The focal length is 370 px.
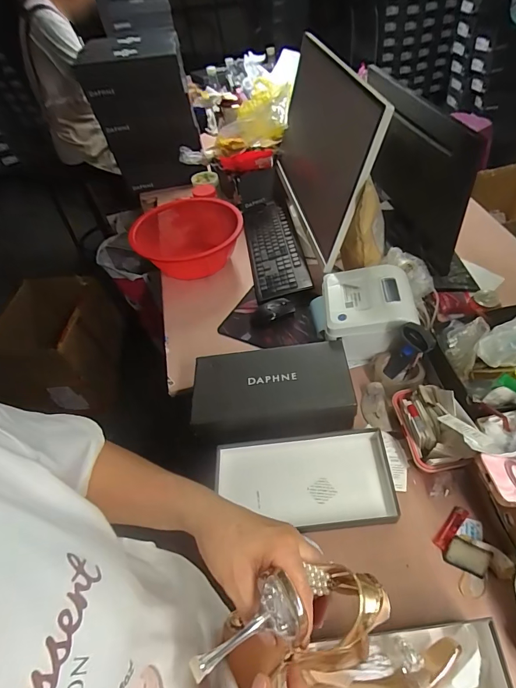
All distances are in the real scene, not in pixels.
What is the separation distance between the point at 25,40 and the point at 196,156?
0.738 m

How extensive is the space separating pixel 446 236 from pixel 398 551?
2.220 ft

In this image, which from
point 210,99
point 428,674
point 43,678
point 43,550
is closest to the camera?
point 43,678

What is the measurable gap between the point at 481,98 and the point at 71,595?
2.950 m

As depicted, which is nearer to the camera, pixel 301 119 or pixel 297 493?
pixel 297 493

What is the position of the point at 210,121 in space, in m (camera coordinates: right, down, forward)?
(-0.174, -0.921, 1.682)

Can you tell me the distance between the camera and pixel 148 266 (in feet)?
5.097

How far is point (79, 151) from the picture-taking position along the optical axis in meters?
1.706

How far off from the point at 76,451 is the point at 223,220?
93.6 cm

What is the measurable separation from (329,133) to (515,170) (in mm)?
1146

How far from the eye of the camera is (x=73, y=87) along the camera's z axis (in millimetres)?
1478

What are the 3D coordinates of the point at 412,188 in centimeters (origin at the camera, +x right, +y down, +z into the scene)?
(35.9, -34.9, 83.6)

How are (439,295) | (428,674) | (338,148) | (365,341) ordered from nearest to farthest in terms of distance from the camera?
1. (428,674)
2. (365,341)
3. (439,295)
4. (338,148)

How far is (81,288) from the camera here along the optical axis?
1.561 m

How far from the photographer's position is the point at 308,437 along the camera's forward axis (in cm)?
66.6

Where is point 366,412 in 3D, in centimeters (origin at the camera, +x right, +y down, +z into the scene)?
(22.2, 14.0, 71.6)

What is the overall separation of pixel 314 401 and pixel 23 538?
1.597ft

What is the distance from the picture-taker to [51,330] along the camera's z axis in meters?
1.535

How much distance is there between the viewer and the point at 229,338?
0.919 m

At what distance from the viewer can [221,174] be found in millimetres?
1214

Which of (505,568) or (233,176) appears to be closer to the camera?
(505,568)

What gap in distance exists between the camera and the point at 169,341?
3.050ft
